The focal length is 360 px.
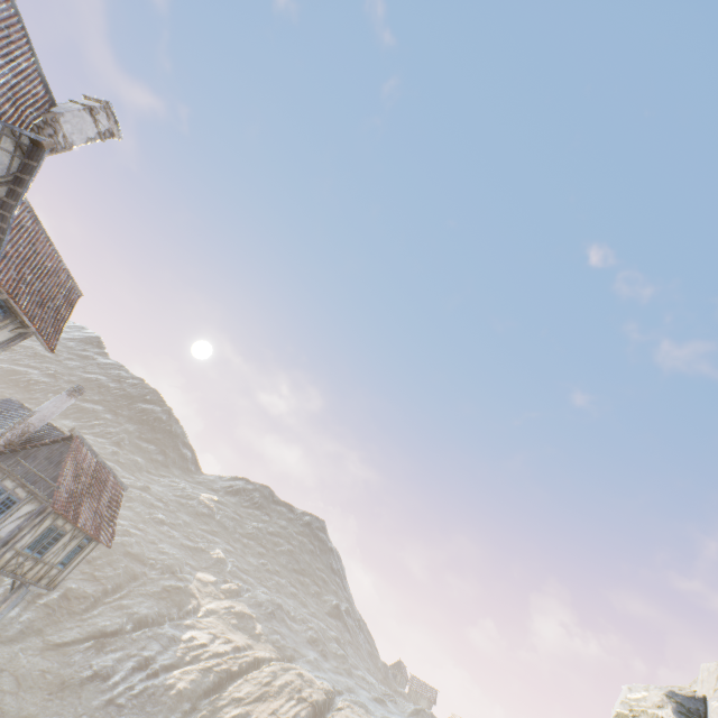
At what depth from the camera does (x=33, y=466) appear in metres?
18.0

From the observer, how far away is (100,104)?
1506cm

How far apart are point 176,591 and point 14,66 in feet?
190

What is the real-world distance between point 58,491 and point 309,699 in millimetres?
42088

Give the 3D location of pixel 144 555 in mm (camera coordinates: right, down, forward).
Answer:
(-31904, 29239, 53312)

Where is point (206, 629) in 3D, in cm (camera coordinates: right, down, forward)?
(-1970, 3512, 4653)

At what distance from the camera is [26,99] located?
12703 mm

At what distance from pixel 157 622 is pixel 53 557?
33.0 metres

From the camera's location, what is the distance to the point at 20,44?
12484 mm

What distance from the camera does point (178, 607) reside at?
1874 inches

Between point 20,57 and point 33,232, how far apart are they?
19.2ft

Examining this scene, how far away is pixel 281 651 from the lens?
2058 inches

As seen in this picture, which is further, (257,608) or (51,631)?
(257,608)

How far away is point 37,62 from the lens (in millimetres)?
13289

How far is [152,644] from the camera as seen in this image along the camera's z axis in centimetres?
3825

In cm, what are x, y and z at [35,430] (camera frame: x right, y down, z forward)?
(-1748, 385, 1939)

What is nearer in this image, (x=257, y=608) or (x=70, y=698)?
(x=70, y=698)

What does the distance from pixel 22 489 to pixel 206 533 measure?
72129 mm

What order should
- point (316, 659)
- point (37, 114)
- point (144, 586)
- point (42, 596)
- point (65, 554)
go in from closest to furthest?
point (37, 114) → point (65, 554) → point (42, 596) → point (144, 586) → point (316, 659)

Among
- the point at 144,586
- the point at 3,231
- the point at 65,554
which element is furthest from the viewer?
the point at 144,586

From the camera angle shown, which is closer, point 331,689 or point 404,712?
point 331,689

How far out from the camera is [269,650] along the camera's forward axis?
50.9 metres

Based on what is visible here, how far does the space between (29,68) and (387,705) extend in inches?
3287
